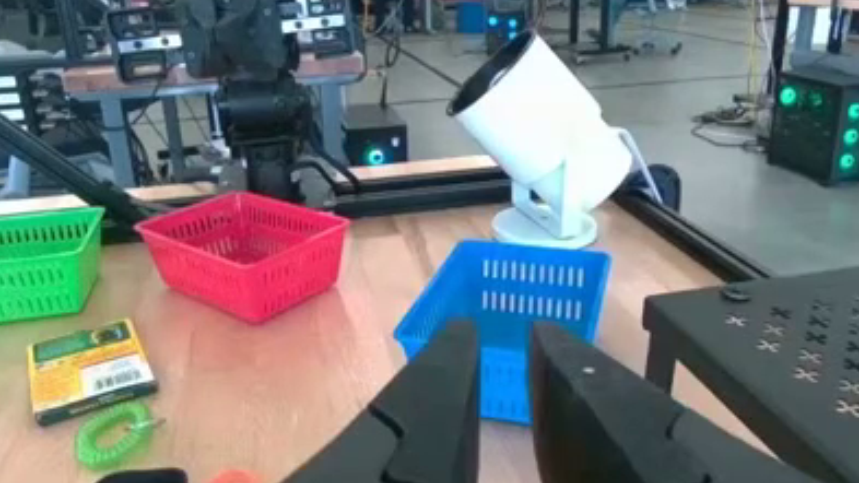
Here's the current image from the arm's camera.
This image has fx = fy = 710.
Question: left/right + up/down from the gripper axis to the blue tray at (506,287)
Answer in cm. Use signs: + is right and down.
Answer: 3.5, 17.1

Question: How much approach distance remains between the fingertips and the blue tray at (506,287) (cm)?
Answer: 38.4

